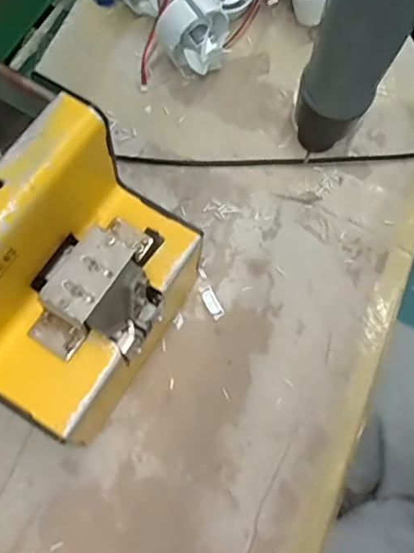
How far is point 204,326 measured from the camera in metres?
0.348

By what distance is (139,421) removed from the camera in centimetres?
32.8

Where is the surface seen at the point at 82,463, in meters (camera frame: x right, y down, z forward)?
(-0.073, 0.109, 0.320)

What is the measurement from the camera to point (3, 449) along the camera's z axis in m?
0.320

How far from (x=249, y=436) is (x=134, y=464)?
0.230ft

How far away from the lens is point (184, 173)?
0.388 metres

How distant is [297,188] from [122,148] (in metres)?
0.134

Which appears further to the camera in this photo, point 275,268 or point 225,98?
point 225,98

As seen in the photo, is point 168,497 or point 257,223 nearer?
point 168,497

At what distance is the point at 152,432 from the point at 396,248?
0.673ft

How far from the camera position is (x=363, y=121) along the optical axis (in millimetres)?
411

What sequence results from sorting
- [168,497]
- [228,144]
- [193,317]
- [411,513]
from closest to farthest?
[168,497] → [193,317] → [228,144] → [411,513]

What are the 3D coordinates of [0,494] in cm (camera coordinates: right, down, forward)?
(-11.8, 12.4, 31.3)

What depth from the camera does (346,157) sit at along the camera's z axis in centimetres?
39.4

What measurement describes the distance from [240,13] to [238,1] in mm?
10

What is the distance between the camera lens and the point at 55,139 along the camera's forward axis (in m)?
0.226

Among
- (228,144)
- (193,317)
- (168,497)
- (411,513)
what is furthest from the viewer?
(411,513)

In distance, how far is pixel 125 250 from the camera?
256 millimetres

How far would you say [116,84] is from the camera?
1.343 feet

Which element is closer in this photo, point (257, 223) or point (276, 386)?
point (276, 386)

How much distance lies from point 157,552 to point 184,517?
2.3cm

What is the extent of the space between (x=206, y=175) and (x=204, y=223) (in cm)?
4.0

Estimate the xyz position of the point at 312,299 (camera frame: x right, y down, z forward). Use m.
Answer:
(0.071, 0.015, 0.356)
